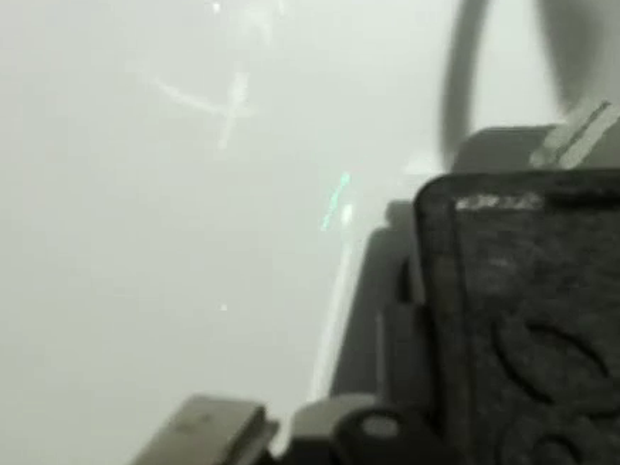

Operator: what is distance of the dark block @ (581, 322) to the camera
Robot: I'd estimate 14.6 centimeters.
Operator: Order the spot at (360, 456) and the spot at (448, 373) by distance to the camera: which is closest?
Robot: The spot at (360, 456), I think.
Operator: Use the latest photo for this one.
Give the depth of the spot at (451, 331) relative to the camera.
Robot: 14.5 centimeters.
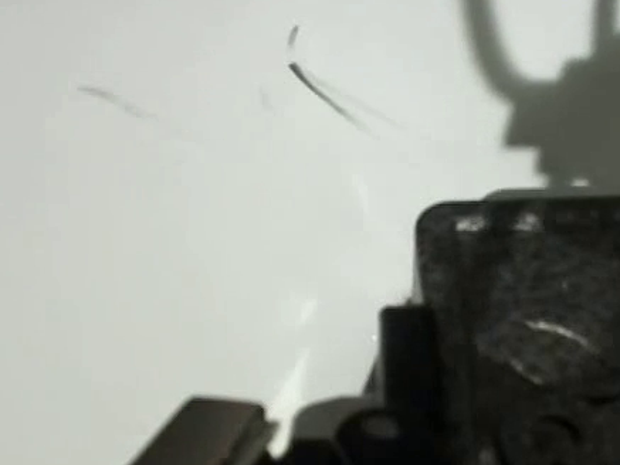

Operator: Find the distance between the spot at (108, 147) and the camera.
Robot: The spot at (108, 147) sits about 37.8 centimeters away.
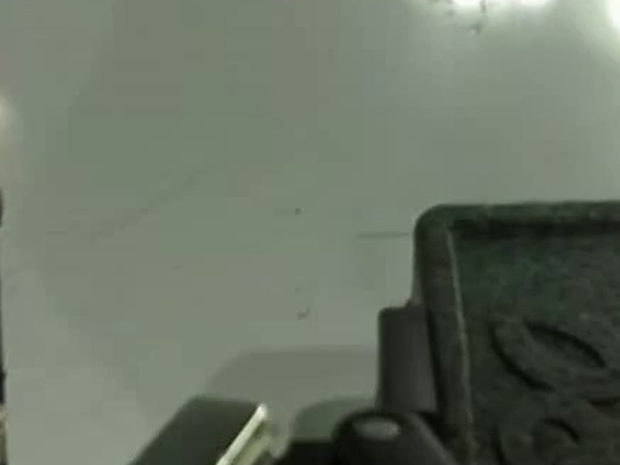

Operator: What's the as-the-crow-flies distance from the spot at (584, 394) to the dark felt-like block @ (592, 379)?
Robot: Somewhere around 0.3 centimeters.
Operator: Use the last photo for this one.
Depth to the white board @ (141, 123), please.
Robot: About 24.2 centimeters.
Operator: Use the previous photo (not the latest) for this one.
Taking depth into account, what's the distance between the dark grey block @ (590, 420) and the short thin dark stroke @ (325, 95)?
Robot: I'd say 24.0 centimeters.
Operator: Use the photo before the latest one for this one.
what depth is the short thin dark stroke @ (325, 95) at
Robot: Close to 36.8 centimeters.
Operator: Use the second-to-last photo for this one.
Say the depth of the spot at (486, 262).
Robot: Roughly 15.9 centimeters.
